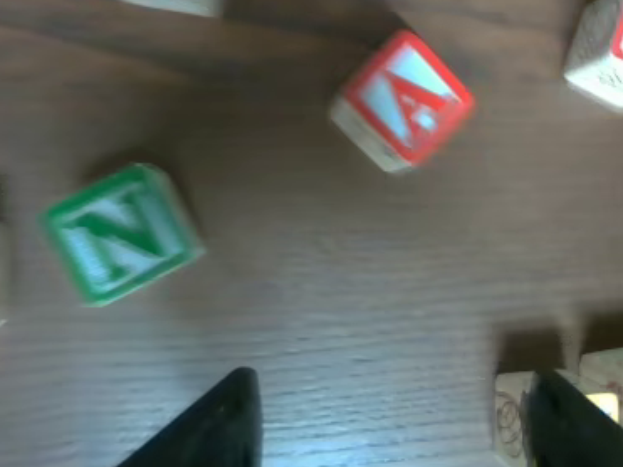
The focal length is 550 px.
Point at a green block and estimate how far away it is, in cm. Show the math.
Position in the image: (121, 232)
Endpoints: (96, 183), (147, 283)
Apparent size = √((147 − 96)² + (283 − 183)²) = 112 px
True size ≈ 2.9 cm
Distance = focal length × true size ÷ apparent size = 550 × 2.9 ÷ 112 = 14.2 cm
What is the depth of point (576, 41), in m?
0.205
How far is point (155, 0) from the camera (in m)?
0.167
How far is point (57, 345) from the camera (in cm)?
16.3
